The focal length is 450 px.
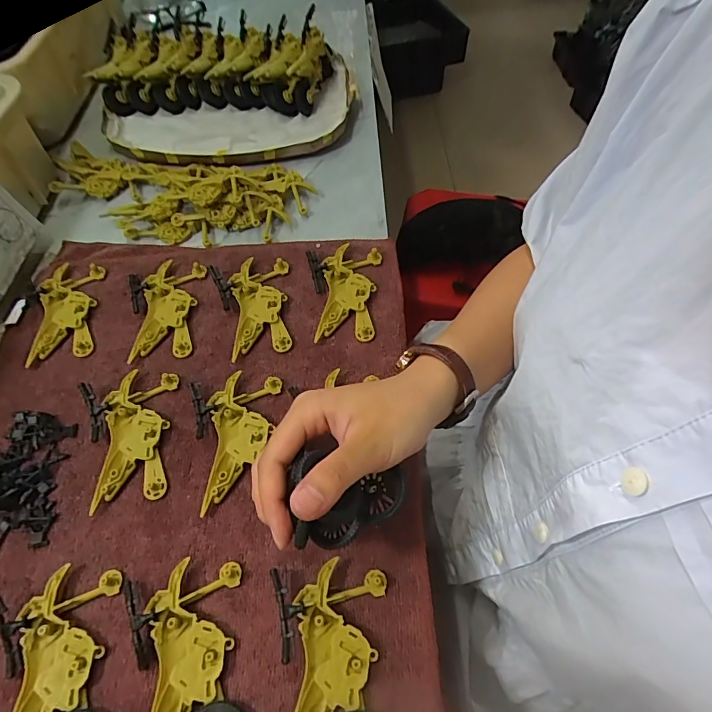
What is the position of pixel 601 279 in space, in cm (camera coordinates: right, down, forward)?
(11.1, -3.5, 20.4)

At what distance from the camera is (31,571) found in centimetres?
28.8

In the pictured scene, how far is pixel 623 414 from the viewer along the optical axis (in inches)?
7.56

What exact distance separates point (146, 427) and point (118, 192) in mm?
291

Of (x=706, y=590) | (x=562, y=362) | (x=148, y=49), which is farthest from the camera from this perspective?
(x=148, y=49)

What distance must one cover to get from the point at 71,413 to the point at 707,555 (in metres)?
0.392

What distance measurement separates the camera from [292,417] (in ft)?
0.801

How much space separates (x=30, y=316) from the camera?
0.380 metres

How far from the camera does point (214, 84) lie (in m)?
0.531

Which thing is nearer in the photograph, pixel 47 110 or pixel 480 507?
pixel 480 507

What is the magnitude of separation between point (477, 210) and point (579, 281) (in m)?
0.649

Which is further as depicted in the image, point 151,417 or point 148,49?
point 148,49

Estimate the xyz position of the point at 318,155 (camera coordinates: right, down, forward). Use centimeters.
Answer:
(-4.3, -23.2, 51.3)

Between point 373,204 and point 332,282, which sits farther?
point 373,204

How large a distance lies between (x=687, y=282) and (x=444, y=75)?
76.03 inches

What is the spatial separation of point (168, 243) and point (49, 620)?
1.065ft

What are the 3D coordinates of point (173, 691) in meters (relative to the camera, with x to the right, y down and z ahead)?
(-0.103, 0.189, 0.252)

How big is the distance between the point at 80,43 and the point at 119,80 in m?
0.063

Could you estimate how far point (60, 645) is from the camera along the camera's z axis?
0.859 feet

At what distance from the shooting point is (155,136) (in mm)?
518

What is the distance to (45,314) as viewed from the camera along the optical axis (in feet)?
1.255

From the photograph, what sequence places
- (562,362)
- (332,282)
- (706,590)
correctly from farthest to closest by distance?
(332,282) → (562,362) → (706,590)

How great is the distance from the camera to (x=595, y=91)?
1.829 meters
